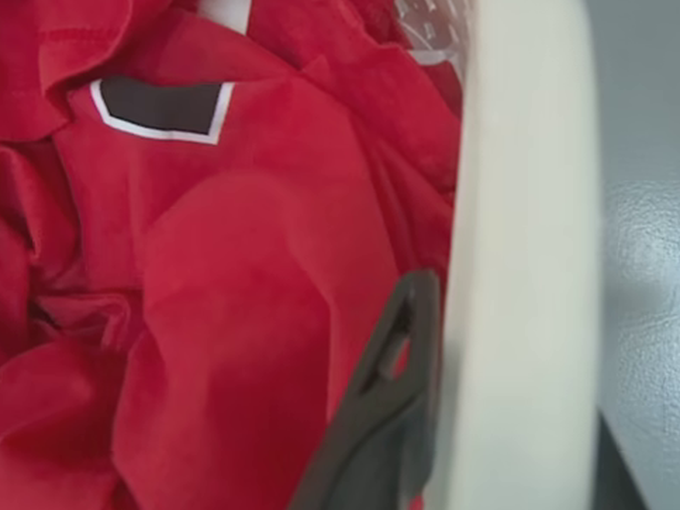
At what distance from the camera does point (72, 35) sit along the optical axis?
19.0 cm

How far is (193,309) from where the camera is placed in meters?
0.158

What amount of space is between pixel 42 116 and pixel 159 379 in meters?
0.087

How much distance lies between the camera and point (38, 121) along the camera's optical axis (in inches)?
7.88

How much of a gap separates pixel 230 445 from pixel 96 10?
11.9 centimetres

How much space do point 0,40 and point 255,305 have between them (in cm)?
10.8

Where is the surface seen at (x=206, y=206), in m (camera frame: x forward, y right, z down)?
(0.167, -0.030, -0.012)

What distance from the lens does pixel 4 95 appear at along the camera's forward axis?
19.8cm

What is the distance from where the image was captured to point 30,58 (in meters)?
0.197

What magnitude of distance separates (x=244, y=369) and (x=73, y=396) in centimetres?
4.8

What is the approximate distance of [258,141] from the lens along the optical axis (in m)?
0.175

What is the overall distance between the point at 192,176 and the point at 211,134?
0.013m

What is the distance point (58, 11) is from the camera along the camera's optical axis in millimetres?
192

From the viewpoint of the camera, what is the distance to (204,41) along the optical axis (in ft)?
0.629

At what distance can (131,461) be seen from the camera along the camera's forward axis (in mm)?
151

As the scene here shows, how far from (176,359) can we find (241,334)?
1.4 cm

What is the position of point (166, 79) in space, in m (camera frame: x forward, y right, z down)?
(0.192, -0.046, -0.047)

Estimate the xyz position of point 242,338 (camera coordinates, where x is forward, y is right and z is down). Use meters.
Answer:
(0.154, -0.020, 0.018)
